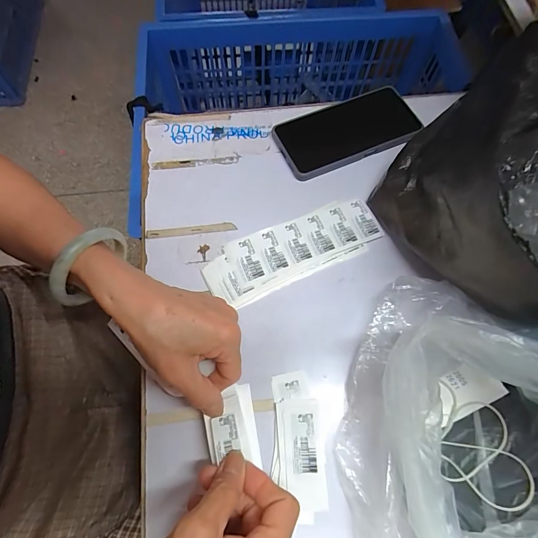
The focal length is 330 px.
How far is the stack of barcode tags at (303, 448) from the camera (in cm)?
27.3
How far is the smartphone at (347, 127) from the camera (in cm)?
39.1
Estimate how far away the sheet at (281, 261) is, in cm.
33.5
